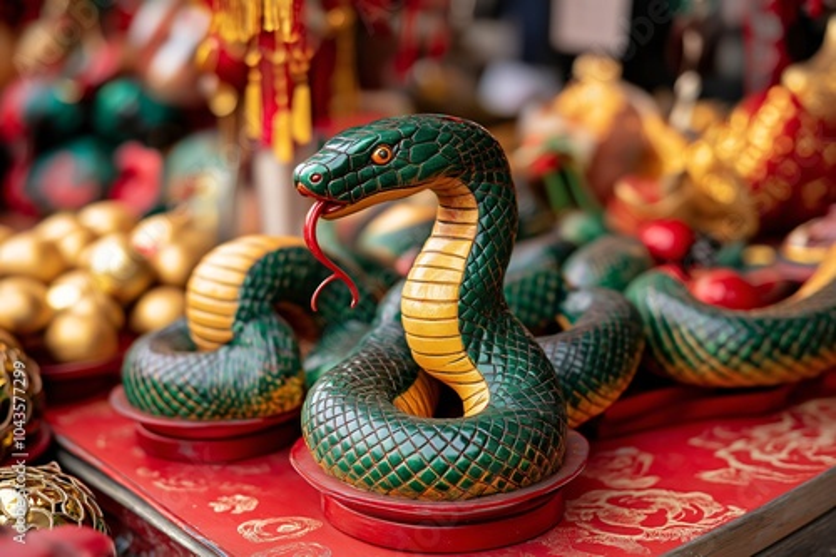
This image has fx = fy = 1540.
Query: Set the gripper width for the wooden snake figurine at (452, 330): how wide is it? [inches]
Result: Probably around 6.7 in.
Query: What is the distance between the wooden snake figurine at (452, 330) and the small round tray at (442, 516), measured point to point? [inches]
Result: The distance is about 4.0 in.
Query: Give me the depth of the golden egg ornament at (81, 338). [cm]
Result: That's 101.1 cm.
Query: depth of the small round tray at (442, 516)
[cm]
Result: About 77.0 cm from the camera.
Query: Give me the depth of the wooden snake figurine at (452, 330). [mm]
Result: About 815 mm.
